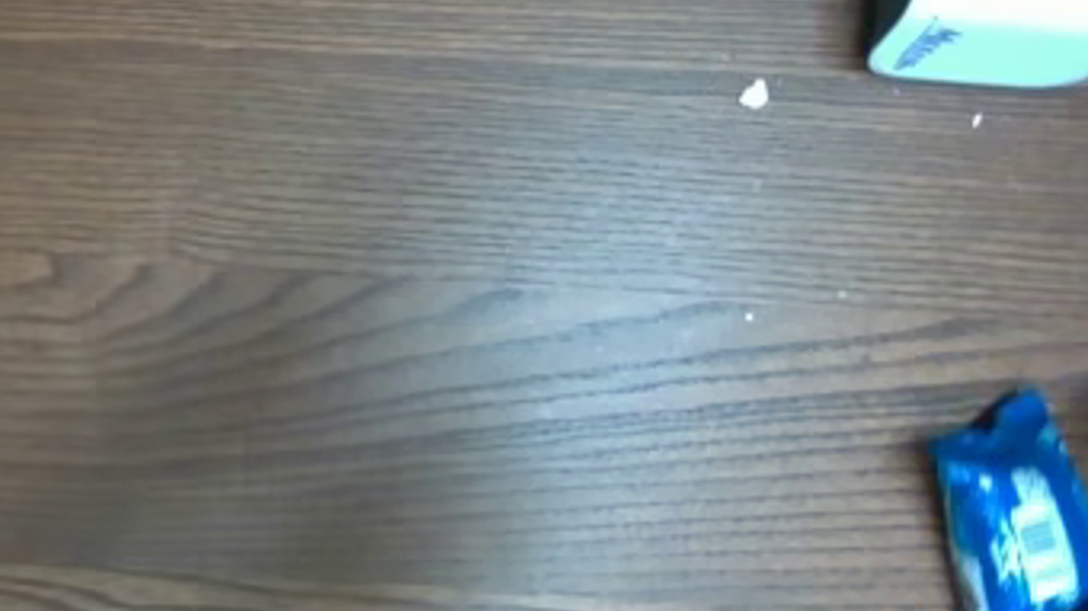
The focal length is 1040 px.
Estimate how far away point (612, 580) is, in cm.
40.5
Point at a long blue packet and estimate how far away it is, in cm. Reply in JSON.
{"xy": [1032, 555], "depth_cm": 37.2}
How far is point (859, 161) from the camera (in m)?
0.413
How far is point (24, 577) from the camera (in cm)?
41.0
